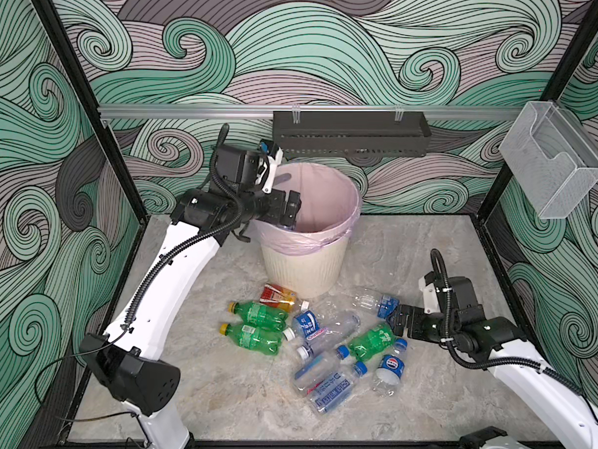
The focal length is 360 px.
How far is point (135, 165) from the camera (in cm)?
113.1
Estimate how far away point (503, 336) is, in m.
0.56
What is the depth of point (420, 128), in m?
0.96
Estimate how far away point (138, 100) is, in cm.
96.4
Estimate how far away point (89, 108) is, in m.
0.94
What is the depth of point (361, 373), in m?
0.85
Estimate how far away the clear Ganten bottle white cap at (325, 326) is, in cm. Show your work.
Physical span ~ 17.9 cm
Edges: (291, 326), (359, 326)
Apparent span = 359 - 291 = 68 px
Distance from the camera = focal length * physical span / apparent span = 360 * 17.9 / 68 = 94.8 cm
